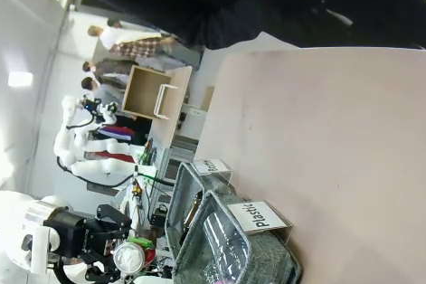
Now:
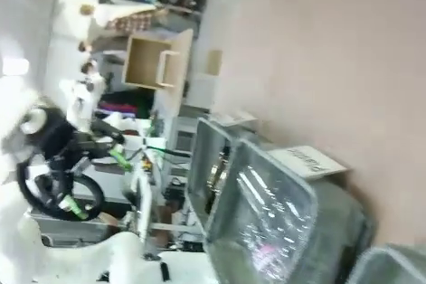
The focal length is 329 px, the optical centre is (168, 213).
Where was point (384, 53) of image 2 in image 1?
[328, 133]
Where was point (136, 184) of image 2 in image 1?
[124, 207]
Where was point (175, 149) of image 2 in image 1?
[164, 178]
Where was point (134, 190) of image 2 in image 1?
[122, 212]
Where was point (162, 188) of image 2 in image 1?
[148, 214]
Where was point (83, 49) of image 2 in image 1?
[88, 69]
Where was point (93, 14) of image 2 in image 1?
[100, 36]
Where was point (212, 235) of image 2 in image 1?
[179, 267]
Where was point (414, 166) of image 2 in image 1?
[334, 230]
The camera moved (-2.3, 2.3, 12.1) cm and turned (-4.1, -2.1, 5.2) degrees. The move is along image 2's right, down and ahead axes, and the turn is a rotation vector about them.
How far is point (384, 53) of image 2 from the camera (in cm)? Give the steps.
Match in image 1: (328, 133)
Lens distortion: too large to triangulate
Depth by eye: about 31.0 cm
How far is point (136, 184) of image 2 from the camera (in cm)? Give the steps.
Match in image 1: (124, 207)
Lens distortion: small
Without the rotation = (124, 207) rotated by (4.1, 2.1, -5.2) degrees = (135, 187)
Shift in y = 187 - 184 = 3 px, too small to triangulate
Depth by eye: about 306.0 cm
